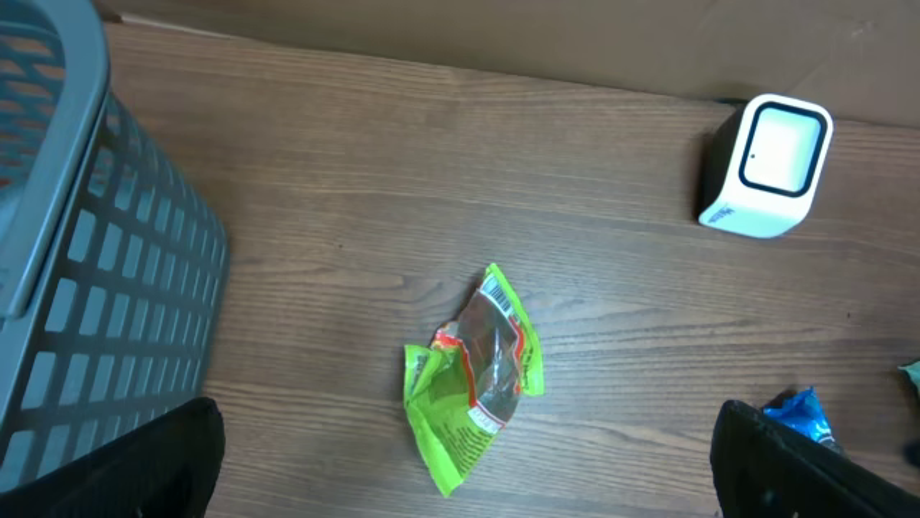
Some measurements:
* **estimated width of the crumpled green packet at x=475, y=370:** 103 mm.
* **point-to-point distance the grey basket at x=86, y=288–the crumpled green packet at x=475, y=370:** 276 mm.
* **length (the crumpled green packet at x=475, y=370):** 145 mm.
* **lens-to-grey basket at x=86, y=288 distance:** 255 mm.
* **the crumpled green packet at x=475, y=370 observed depth:** 405 mm.
